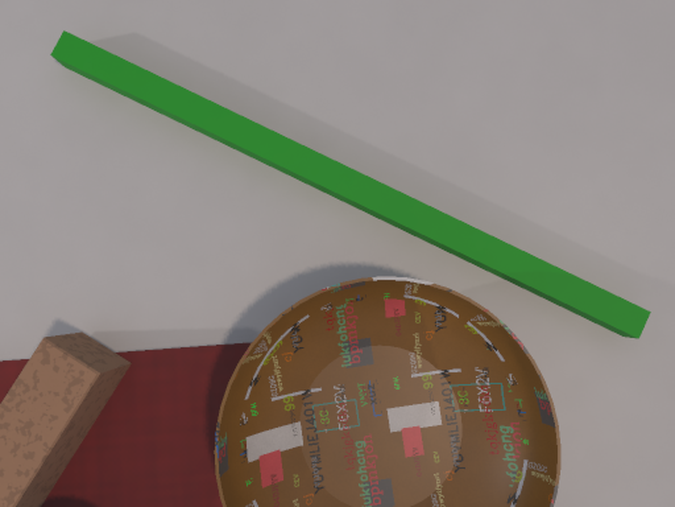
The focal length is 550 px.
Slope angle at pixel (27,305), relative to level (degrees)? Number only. 0
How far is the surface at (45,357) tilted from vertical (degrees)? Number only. 90
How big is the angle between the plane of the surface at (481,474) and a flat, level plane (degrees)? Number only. 35
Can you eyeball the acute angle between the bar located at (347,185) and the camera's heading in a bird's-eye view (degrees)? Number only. 62
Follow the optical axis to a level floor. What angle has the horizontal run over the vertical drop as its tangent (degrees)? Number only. 5
